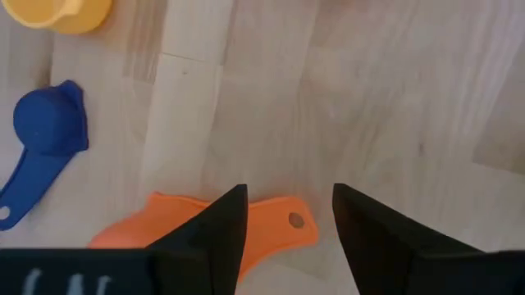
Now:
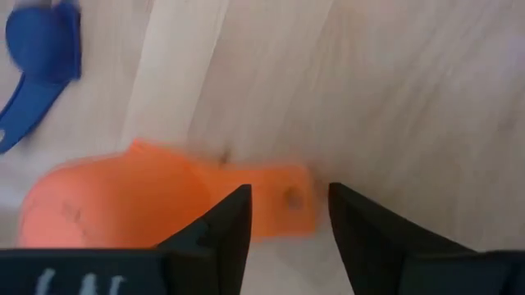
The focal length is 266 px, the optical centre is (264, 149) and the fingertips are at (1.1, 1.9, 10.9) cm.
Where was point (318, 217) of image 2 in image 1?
[318, 234]
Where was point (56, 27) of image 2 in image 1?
[63, 107]
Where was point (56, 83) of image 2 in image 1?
[63, 156]
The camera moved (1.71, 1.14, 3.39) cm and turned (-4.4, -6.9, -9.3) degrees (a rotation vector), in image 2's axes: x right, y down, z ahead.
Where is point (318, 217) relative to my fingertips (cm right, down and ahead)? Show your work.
Match in image 1: (318, 234)
Lens distortion: small
Corrected for the turn = (318, 234) rotated by (4.4, 6.9, 9.3) degrees = (337, 224)
Parallax in x = 337 - 318 = 19 px
Pixels from centre = 337 - 264 = 73 px
Depth = (focal length × move right - pixels from centre × move ahead) / parallax = (266 × 1.71 - 73 × 3.39) / 19 = (454.86 - 247.47) / 19 = 207.39 / 19 = 10.9 cm
Right of the camera = (x - centre x) × depth / focal length = (318 - 264) × 10.9 / 266 = 2.2 cm
Down from the camera = (y - centre y) × depth / focal length = (217 - 149) × 10.9 / 266 = 2.8 cm
Offset = (right, down, depth) - fingertips = (2.2, 2.8, 10.9) - (1.1, 1.9, 10.9) = (1.1, 0.9, 0.0) cm
Would the fingertips close on that exact spot? yes
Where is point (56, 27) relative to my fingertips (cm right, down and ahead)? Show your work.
Match in image 1: (63, 107)
Lens distortion: small
Corrected for the turn = (63, 107) rotated by (4.4, 6.9, 9.3) degrees = (116, 62)
Parallax in x = 116 - 56 = 60 px
Pixels from centre = 116 - 264 = -148 px
Depth = (focal length × move right - pixels from centre × move ahead) / parallax = (266 × 1.71 - (-148) × 3.39) / 60 = (454.86 - (-501.72)) / 60 = 956.58 / 60 = 15.9 cm
Right of the camera ≈ -12.6 cm
Down from the camera ≈ -7.4 cm
Offset = (right, down, depth) - fingertips = (-12.6, -7.4, 15.9) - (1.1, 1.9, 10.9) = (-13.7, -9.3, 5.0) cm
Would the fingertips close on that exact spot? no
